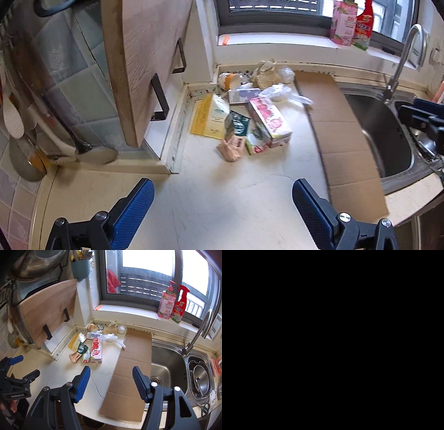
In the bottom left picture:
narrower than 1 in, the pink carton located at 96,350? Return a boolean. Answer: false
